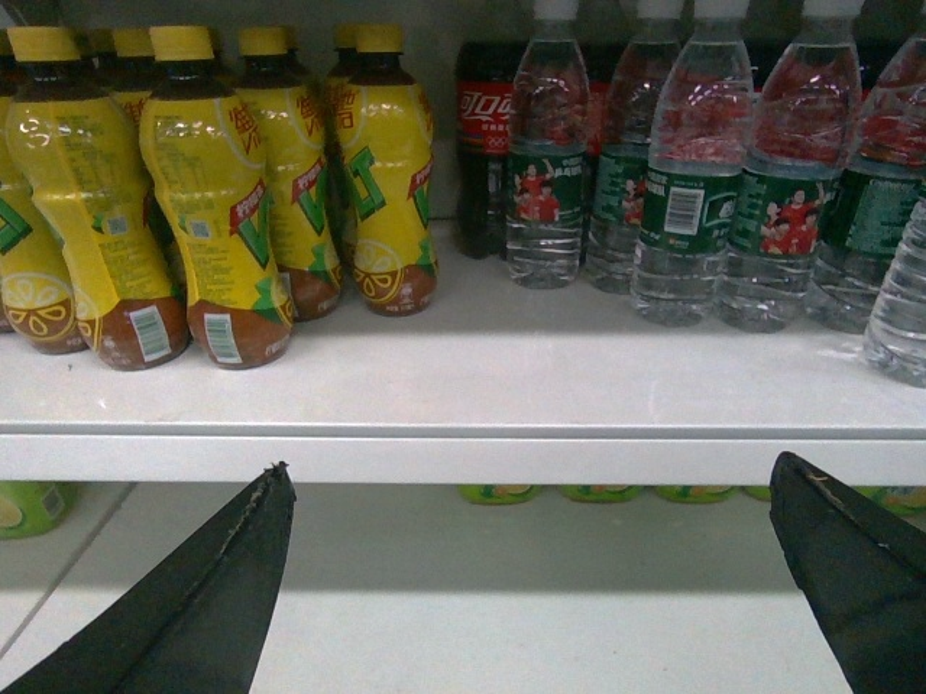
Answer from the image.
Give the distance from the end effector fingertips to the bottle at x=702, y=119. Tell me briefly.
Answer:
36.1 centimeters.
